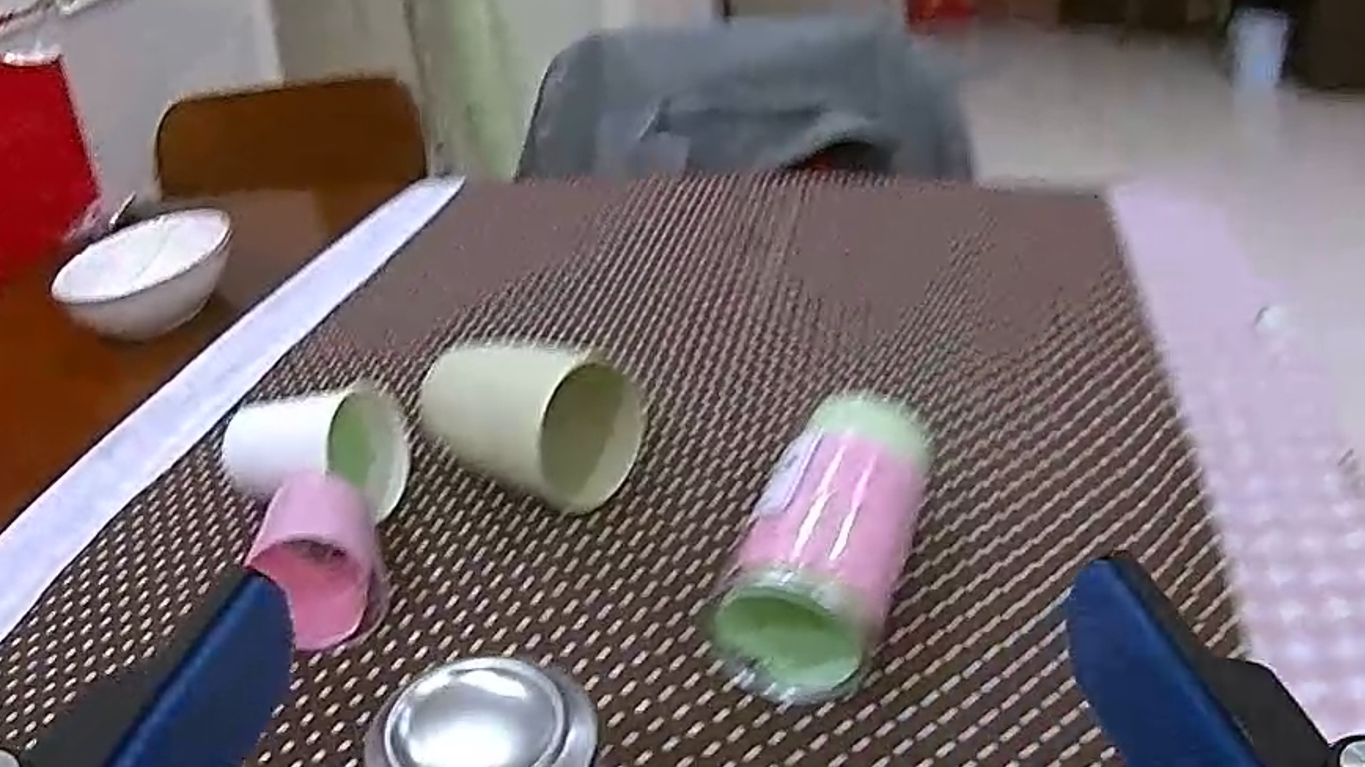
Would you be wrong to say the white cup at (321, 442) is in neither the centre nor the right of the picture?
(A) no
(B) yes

(A) no

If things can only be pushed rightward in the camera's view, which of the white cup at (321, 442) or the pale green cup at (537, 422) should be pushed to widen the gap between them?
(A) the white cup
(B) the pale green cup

(B) the pale green cup

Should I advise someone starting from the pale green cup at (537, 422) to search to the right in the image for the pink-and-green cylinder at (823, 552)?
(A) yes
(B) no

(A) yes

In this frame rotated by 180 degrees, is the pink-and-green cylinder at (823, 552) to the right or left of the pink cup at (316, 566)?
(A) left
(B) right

(A) left

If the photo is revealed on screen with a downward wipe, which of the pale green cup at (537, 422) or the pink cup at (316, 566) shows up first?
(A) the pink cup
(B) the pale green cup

(B) the pale green cup

